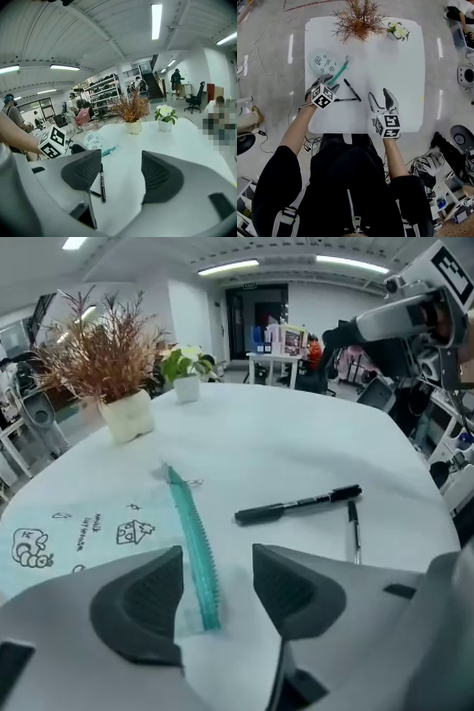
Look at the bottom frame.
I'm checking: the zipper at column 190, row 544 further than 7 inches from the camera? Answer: No
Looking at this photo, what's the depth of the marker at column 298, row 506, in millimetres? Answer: Approximately 155 millimetres.
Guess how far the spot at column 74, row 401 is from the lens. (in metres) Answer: I'd estimate 2.657 metres.
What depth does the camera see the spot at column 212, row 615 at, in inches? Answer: Looks like 3.3 inches.
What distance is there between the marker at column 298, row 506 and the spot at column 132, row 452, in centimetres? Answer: It's about 26.0 centimetres.
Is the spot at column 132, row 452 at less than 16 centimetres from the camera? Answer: No
